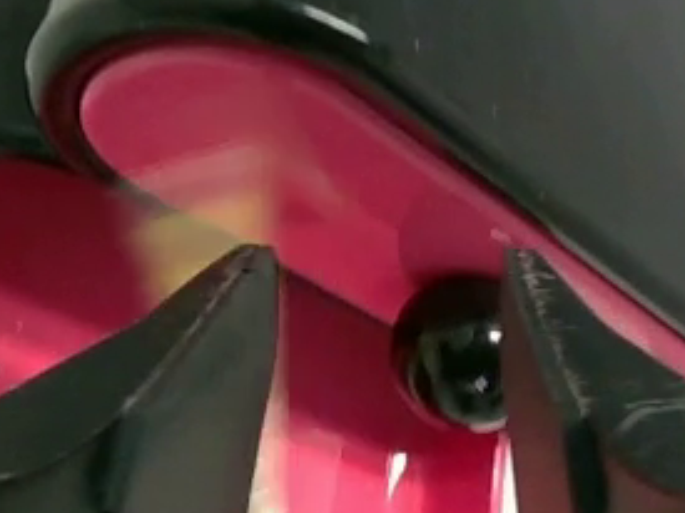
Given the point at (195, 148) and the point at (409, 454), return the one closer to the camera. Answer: The point at (195, 148)
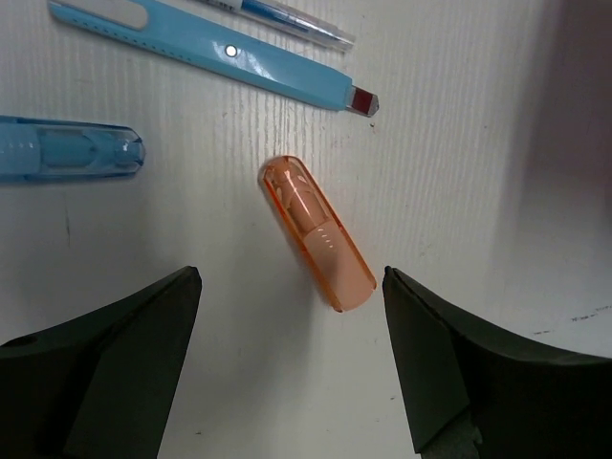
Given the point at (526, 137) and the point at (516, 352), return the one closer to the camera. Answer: The point at (516, 352)
